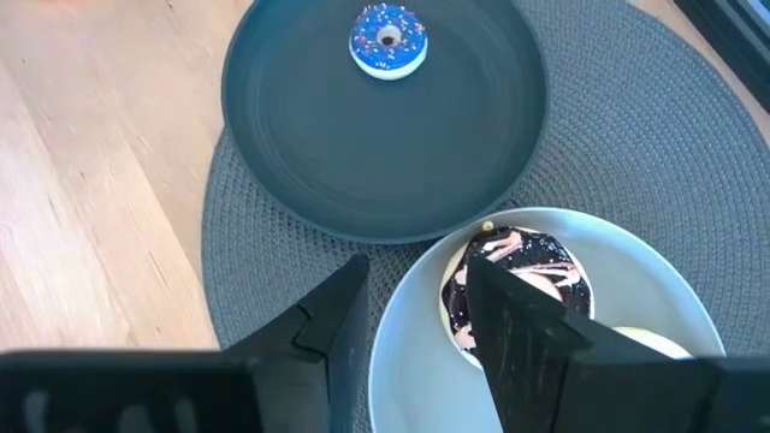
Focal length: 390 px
To get my fingers lined up with the white plate at (x=674, y=277), which way and how far do I move sideways? Report lengths in m.
Answer:
Right by 0.155 m
Tell me the horizontal and vertical moves to align the end effector with the blue-iced mini donut. Report lengths in m.
Answer:
Left by 0.008 m / up by 0.075 m
my fingertips and the dark plate at (x=278, y=170), less than 0.3 m apart? (Y/N)
Answer:
Y
i need the depth for the blue-iced mini donut
Report lengths in m.
Answer:
0.247 m
Approach-axis distance from fingertips to the white plate at (x=674, y=277), please. Report lengths in m.
Answer:
0.098 m
